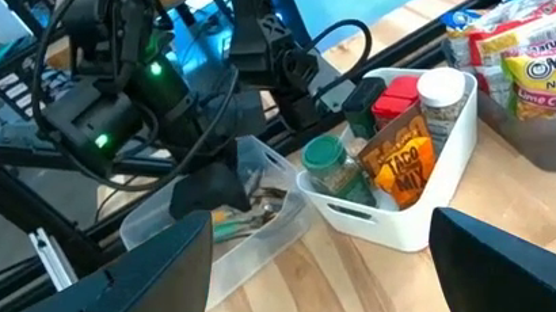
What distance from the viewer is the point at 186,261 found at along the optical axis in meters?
0.085

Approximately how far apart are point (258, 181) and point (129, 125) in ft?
0.721

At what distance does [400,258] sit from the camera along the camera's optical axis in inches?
17.48

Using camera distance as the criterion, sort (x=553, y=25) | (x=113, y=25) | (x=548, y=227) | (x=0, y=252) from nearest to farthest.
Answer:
(x=113, y=25)
(x=548, y=227)
(x=553, y=25)
(x=0, y=252)

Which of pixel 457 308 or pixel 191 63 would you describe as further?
pixel 191 63

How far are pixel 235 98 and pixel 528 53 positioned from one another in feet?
0.946

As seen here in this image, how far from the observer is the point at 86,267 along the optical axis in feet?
1.994

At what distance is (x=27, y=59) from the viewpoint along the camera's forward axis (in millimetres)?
1511

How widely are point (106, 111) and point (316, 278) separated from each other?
267mm

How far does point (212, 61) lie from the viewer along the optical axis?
2.692m

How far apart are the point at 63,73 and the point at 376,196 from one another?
1471 millimetres

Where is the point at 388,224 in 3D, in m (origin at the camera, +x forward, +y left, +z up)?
(0.412, -0.104, -0.064)

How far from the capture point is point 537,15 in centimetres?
45.3

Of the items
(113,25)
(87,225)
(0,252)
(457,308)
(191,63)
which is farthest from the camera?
(191,63)

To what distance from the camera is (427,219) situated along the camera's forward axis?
41.8 centimetres

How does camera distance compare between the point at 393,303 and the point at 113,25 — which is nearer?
the point at 113,25

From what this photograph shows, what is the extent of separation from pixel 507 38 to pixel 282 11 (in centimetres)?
194.0

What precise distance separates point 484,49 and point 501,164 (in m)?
0.125

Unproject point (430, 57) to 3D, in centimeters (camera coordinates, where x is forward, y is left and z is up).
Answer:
(62.4, -21.8, 14.0)

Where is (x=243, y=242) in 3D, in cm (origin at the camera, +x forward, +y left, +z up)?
(48.3, 3.7, -9.4)

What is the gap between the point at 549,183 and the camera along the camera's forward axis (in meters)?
0.431

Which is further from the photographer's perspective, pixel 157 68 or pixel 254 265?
pixel 254 265

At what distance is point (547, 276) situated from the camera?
0.069 meters
